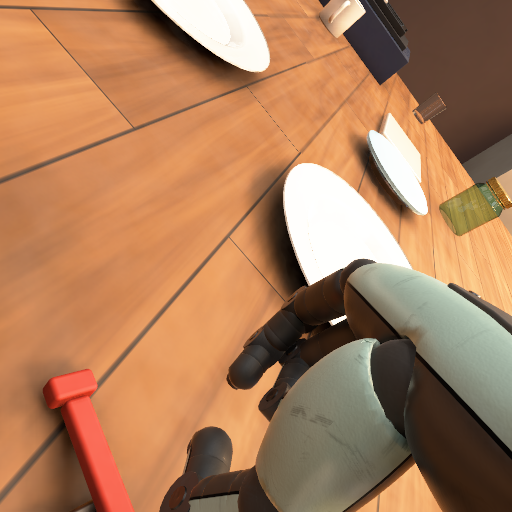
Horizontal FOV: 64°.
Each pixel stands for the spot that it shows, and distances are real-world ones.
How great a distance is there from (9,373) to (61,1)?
0.900 feet

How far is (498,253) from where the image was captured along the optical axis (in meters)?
1.349

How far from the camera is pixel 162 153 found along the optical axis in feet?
0.970

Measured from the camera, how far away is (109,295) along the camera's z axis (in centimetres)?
20.6

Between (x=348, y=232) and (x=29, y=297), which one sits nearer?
(x=29, y=297)

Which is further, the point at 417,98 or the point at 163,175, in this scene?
the point at 417,98

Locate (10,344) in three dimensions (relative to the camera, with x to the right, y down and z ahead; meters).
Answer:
(-0.098, 0.035, 0.163)

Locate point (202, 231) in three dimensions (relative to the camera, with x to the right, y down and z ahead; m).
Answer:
(-0.037, -0.017, 0.285)

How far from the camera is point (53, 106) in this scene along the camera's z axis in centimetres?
24.1

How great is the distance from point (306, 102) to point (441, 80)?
10.736 ft

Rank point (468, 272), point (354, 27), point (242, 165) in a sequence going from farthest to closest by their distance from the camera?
point (354, 27) → point (468, 272) → point (242, 165)

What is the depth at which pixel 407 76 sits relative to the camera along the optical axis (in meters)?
3.369

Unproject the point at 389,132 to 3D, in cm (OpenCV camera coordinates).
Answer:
(29.2, -27.0, 88.9)

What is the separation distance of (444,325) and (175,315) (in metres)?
0.178

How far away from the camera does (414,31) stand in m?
3.207

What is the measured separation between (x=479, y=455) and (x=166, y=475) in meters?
0.163

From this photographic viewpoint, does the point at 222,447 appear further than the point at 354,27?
No

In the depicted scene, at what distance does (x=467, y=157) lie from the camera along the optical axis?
138.31 inches

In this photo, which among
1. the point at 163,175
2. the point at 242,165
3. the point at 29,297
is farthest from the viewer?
the point at 242,165

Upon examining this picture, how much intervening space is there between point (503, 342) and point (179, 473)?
0.548 feet

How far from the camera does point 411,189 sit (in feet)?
2.273

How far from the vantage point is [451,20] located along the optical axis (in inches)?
122.00
